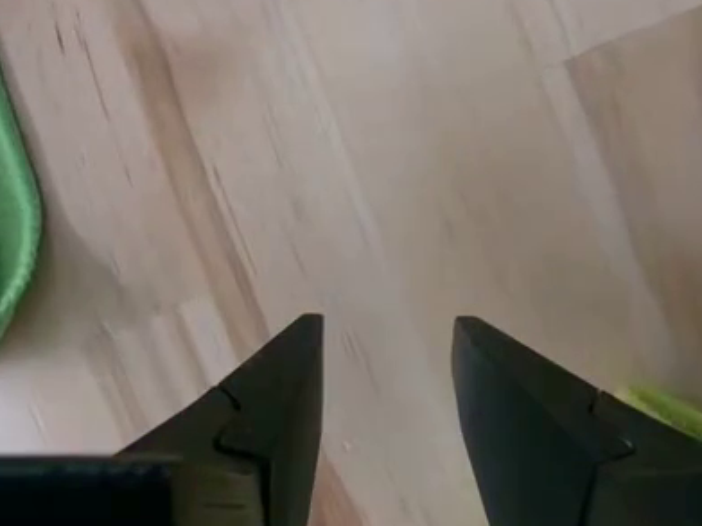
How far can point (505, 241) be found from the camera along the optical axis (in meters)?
0.13

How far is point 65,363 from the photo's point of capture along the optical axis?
15.2cm

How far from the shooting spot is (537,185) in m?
0.13

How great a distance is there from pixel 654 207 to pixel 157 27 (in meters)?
0.12

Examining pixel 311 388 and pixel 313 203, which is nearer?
pixel 311 388

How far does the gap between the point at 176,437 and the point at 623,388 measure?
0.334ft

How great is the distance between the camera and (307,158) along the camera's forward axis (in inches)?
5.31

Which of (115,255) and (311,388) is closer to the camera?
(311,388)

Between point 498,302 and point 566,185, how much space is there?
1.15 inches

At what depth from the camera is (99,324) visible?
0.489 feet

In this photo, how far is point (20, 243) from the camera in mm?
149

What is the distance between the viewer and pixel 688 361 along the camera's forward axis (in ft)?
0.41

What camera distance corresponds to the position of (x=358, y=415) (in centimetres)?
13.9

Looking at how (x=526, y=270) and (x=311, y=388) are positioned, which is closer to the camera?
(x=311, y=388)

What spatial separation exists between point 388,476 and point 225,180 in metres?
0.08

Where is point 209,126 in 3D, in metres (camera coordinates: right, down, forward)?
(-0.034, -0.033, 0.138)

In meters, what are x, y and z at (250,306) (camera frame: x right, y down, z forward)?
(-0.024, 0.010, 0.141)

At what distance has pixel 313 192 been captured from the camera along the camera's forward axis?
0.14m

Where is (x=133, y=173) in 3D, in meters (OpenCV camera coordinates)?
(-0.054, -0.022, 0.143)

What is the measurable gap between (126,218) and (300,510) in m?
0.09
